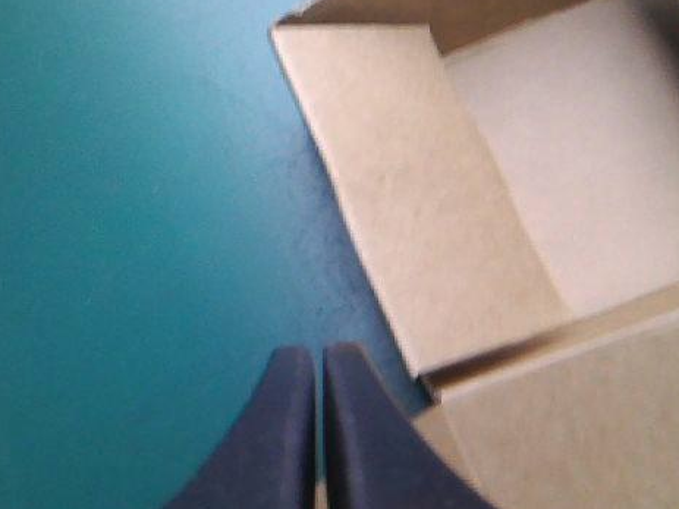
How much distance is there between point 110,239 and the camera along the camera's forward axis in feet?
1.434

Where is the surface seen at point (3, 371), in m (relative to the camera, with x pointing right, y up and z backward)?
(-0.197, -0.069, -0.426)

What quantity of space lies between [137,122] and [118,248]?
0.083 m

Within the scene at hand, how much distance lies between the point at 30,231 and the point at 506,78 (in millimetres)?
304

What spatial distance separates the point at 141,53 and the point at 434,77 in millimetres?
197

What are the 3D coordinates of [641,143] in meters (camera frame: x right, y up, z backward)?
(0.168, 0.063, -0.411)

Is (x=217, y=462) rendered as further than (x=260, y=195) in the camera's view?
No

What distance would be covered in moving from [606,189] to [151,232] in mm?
263

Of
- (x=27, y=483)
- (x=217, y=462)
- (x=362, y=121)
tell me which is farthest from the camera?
(x=27, y=483)

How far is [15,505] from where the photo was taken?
1.337ft

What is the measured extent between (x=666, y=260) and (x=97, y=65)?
362mm

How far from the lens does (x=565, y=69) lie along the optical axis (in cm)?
42.5

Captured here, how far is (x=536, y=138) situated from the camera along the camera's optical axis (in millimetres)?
418

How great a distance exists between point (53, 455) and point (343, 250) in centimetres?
20.0

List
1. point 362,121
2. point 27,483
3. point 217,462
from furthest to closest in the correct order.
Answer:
point 27,483 → point 362,121 → point 217,462

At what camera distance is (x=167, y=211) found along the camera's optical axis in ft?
1.434

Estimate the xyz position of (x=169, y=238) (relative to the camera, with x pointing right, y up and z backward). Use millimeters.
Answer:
(-102, 10, -433)

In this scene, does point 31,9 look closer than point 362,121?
No

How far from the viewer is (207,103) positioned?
0.451 m

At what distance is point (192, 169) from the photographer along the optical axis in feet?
1.448

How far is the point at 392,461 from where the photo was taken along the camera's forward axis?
0.272ft

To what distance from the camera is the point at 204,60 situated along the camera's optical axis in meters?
0.458
